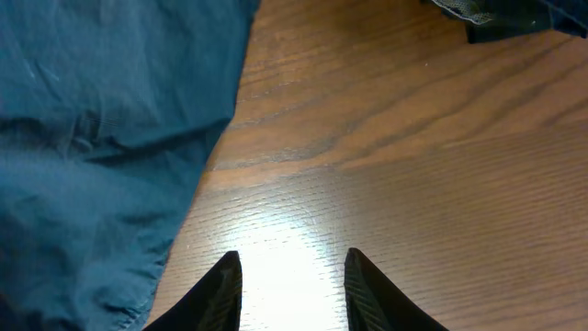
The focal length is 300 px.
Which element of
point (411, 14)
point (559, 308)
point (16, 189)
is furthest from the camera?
point (16, 189)

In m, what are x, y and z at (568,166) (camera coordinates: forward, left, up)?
(0.208, -0.195, -0.002)

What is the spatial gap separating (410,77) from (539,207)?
0.134 metres

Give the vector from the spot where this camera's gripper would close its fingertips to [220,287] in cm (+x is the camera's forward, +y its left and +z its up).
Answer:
(-2.3, 1.7, 0.5)

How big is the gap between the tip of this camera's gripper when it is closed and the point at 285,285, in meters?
0.166

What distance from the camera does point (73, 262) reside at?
26.5cm

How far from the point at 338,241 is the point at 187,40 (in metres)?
0.191

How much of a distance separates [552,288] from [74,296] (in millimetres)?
399

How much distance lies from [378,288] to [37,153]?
300 mm

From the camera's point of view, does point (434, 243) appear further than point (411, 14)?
Yes

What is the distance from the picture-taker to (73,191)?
0.830ft

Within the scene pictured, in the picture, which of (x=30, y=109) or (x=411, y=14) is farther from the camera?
(x=30, y=109)

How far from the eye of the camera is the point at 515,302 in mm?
229

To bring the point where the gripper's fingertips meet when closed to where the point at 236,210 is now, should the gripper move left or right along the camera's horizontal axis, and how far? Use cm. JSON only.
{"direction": "left", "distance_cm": 4.4}

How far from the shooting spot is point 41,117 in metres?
0.244

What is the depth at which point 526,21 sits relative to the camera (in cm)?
16.2

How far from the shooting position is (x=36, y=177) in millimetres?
255

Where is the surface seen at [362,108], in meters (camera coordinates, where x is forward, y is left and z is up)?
(0.216, -0.052, 0.041)

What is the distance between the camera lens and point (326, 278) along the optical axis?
0.242m

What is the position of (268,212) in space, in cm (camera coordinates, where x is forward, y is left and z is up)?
(23.8, 1.8, -3.9)

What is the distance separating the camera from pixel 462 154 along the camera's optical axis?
0.704ft

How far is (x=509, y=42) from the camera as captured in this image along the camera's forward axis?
199 mm

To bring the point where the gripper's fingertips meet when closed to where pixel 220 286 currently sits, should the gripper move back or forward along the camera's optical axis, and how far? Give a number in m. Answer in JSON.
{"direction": "back", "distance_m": 0.023}

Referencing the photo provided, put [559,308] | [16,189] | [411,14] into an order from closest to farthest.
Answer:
[411,14] → [559,308] → [16,189]

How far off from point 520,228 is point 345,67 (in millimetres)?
176

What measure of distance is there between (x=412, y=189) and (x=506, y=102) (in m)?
0.087

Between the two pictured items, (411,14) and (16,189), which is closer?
(411,14)
